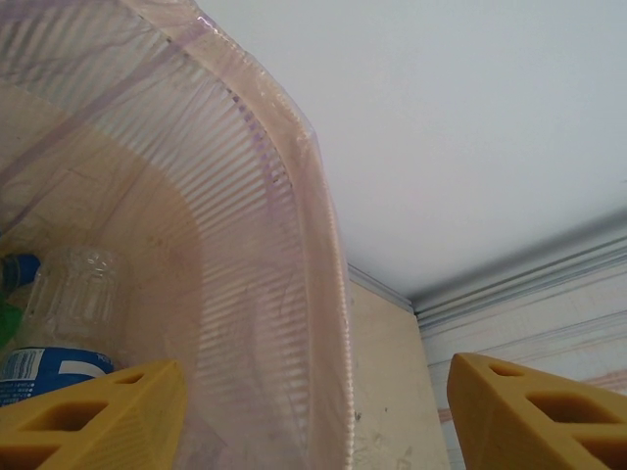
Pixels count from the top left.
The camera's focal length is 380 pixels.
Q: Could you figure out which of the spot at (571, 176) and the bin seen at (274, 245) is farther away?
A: The spot at (571, 176).
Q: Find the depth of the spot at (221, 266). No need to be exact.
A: 255 mm.
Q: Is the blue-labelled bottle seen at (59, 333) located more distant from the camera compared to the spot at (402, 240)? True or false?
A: False.
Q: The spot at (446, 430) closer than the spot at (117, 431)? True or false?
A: False.
